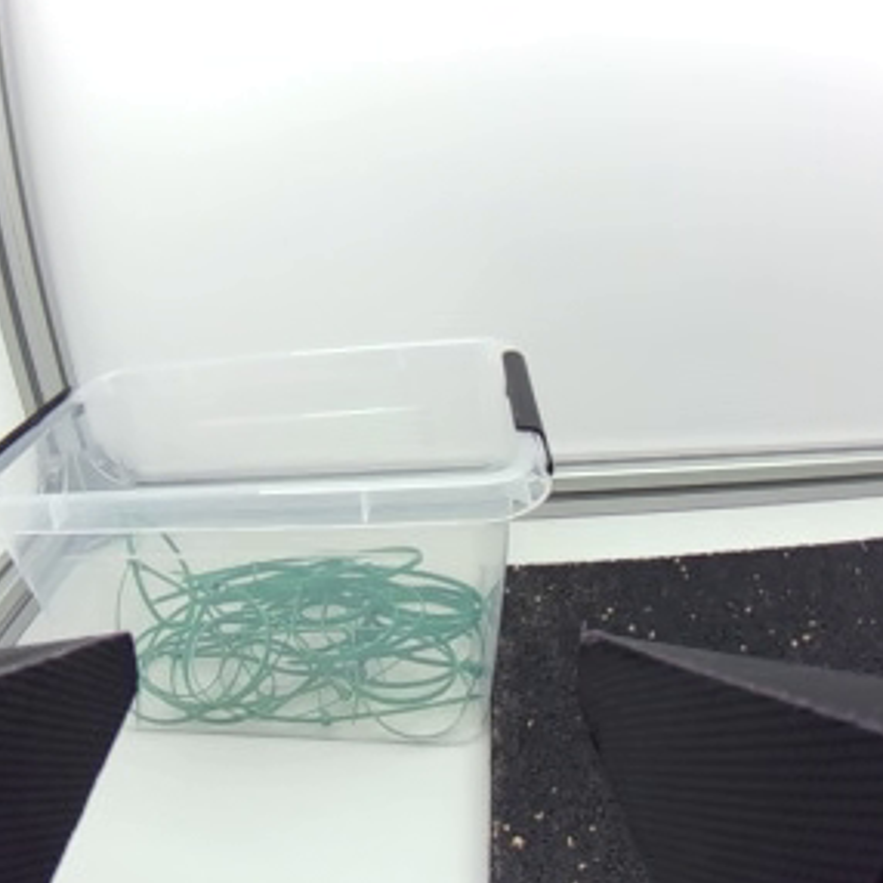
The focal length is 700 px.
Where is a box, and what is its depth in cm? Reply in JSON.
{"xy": [254, 504], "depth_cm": 27.8}
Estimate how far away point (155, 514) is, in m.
0.29
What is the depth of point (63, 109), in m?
0.50
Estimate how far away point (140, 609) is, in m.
0.34
